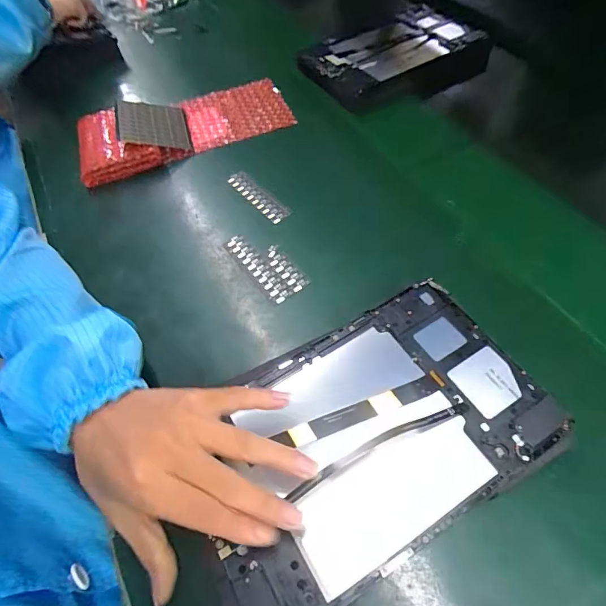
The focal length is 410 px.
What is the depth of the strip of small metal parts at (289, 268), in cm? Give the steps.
Edges: (267, 249), (303, 289)
Physical size ≈ 5.1 cm
Size in the image = √((303 − 267)² + (289 − 249)²) = 54 px
Depth = focal length × physical size ÷ size in the image = 410 × 5.1 ÷ 54 = 38.7 cm
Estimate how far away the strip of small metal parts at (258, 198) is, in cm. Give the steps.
Edges: (230, 175), (284, 219)
Physical size ≈ 7.8 cm
Size in the image = √((284 − 230)² + (219 − 175)²) = 70 px
Depth = focal length × physical size ÷ size in the image = 410 × 7.8 ÷ 70 = 45.7 cm
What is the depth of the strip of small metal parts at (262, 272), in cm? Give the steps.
Edges: (236, 236), (290, 297)
Physical size ≈ 8.1 cm
Size in the image = √((290 − 236)² + (297 − 236)²) = 81 px
Depth = focal length × physical size ÷ size in the image = 410 × 8.1 ÷ 81 = 41.0 cm
